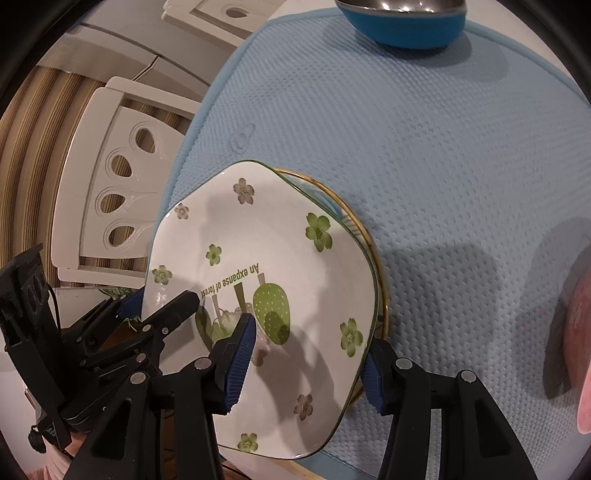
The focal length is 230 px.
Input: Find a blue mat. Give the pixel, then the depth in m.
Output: (443, 165), 0.097 metres
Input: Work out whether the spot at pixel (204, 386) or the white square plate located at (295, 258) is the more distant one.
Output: the white square plate located at (295, 258)
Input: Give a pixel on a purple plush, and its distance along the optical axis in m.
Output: I don't see any purple plush in this image.
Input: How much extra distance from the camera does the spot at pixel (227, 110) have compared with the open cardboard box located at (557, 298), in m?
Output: I can't see the open cardboard box here.
